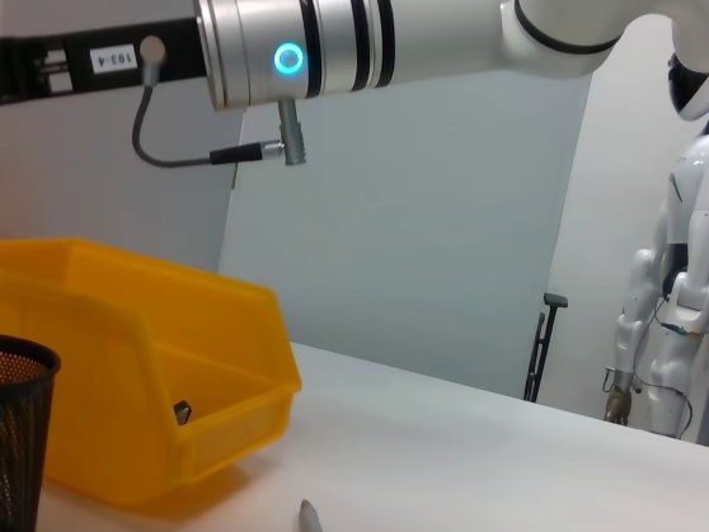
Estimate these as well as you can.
**Question:** Say the depth of pixel (32,192).
a: 237.1 cm b: 149.6 cm c: 94.5 cm d: 59.6 cm
**Answer:** d

**Question:** how much further back is pixel (693,130) compared to pixel (506,74)
a: 289.3 cm b: 158.1 cm
**Answer:** b

**Question:** Camera-wise, pixel (333,146) or pixel (187,441), which is closer?
a: pixel (187,441) b: pixel (333,146)
**Answer:** a

